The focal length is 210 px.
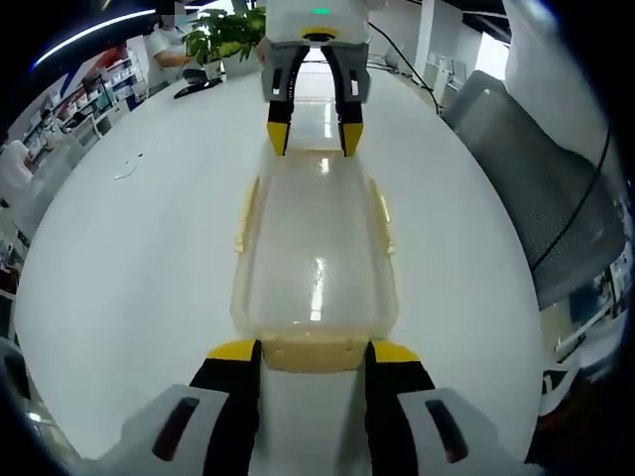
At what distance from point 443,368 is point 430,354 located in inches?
0.67

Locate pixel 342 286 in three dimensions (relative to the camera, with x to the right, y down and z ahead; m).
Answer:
(0.020, 0.028, 0.143)

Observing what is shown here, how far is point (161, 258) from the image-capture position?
154 millimetres

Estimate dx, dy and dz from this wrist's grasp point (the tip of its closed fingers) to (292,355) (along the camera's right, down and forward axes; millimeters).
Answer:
(-10, 12, -16)

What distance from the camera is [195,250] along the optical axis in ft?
0.520

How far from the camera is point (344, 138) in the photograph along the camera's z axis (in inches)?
7.23

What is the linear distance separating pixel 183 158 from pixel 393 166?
10.94 inches

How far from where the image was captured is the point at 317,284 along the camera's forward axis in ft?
0.473

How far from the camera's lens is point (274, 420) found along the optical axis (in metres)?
0.096

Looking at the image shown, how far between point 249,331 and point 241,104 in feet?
1.345

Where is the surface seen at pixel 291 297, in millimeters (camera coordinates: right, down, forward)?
(-15, 35, 138)

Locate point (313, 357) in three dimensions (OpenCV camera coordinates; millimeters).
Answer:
(-1, 64, 109)

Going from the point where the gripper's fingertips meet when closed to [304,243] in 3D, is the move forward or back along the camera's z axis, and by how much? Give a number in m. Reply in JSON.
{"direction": "forward", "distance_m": 0.037}

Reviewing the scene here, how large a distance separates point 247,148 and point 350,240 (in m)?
0.179

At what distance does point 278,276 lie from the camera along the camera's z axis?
0.147 meters

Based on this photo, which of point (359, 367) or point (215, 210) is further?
point (215, 210)

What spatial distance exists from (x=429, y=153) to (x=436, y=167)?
3.3 centimetres

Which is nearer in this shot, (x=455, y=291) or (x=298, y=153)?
(x=455, y=291)

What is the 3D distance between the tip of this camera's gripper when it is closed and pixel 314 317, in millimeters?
8

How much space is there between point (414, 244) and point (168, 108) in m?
0.700

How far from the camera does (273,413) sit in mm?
99

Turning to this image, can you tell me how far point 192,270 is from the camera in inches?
5.87

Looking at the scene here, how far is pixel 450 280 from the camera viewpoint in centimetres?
14.6

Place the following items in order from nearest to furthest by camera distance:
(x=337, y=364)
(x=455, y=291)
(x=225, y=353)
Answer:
(x=225, y=353) < (x=337, y=364) < (x=455, y=291)

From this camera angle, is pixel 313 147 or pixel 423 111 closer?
pixel 313 147

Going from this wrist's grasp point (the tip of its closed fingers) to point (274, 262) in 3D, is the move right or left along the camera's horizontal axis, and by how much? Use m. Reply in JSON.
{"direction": "left", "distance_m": 0.027}

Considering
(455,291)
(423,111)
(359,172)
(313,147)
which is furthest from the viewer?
(423,111)
